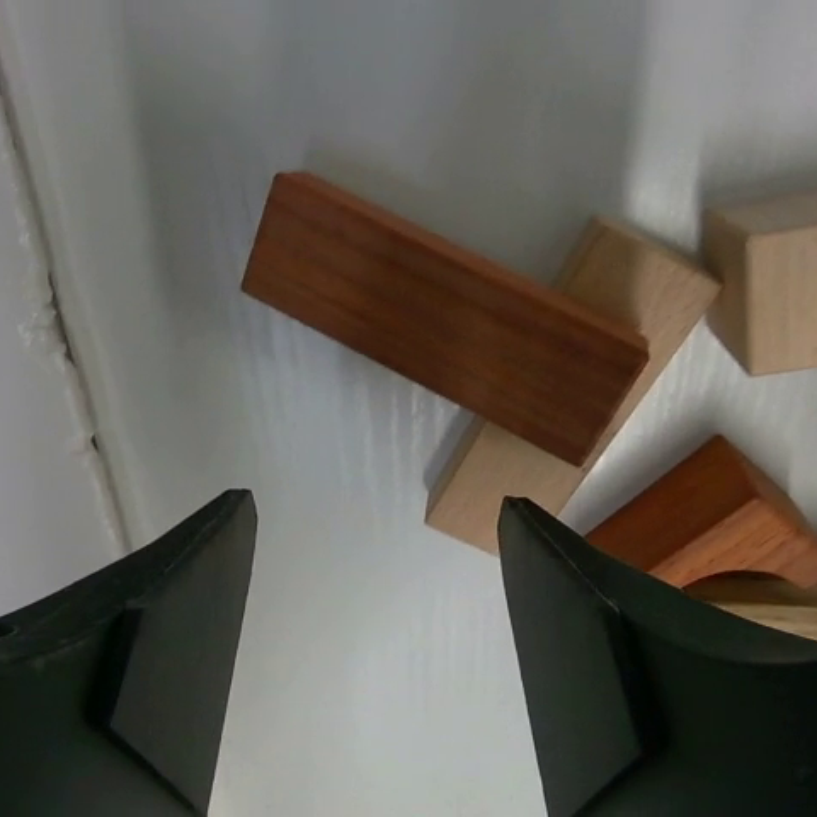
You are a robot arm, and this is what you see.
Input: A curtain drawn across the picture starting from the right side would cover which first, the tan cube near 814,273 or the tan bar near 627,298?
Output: the tan cube
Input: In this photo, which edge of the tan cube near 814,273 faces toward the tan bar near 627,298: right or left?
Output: left
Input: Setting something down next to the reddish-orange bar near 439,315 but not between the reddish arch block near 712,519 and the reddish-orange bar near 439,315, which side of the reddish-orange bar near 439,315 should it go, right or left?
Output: left
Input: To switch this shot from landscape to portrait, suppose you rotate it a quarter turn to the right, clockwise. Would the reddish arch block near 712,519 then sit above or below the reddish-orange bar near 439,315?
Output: below
